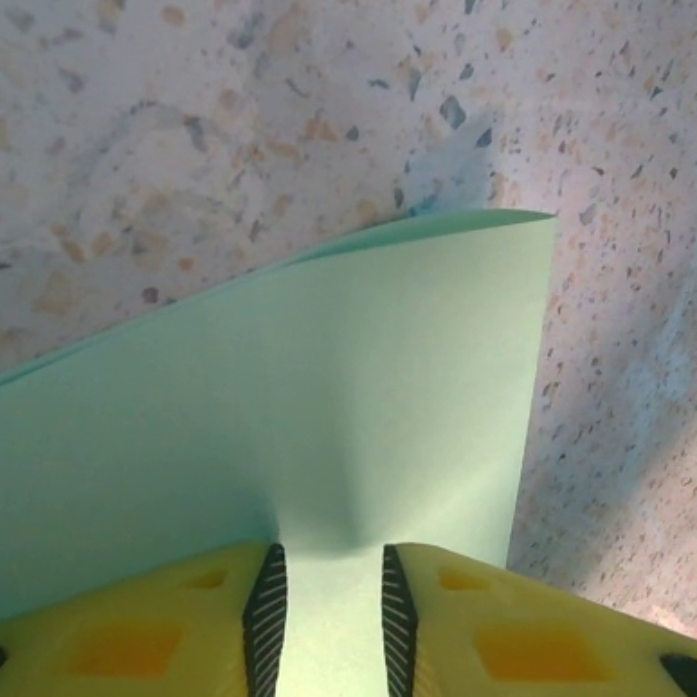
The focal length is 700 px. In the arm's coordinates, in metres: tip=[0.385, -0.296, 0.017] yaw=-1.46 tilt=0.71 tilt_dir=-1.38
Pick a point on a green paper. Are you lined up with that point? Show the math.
Green paper: at (326, 406)
Where the gripper would land if lowered vertically: (309, 555)
Offset right in the image ~ 0.003 m
Offset up in the image ~ 0.023 m
Image right, in the arm's axes = (cos(yaw), sin(yaw)) = (cos(-1.46), sin(-1.46)) = (0.111, -0.994)
Image up, in the arm's axes = (-sin(yaw), cos(yaw)) = (0.994, 0.111)
Move = offset right * image right + offset up * image up = 0.003 * (0.111, -0.994) + 0.023 * (0.994, 0.111) = (0.023, 0.000) m
New position = tip + move = (0.385, -0.296) + (0.023, 0.000) = (0.408, -0.296) m
Distance to move = sqrt(0.023**2 + 0.000**2) = 0.023 m
Lined up (within 0.02 m)? 0.023 >= 0.02, so no
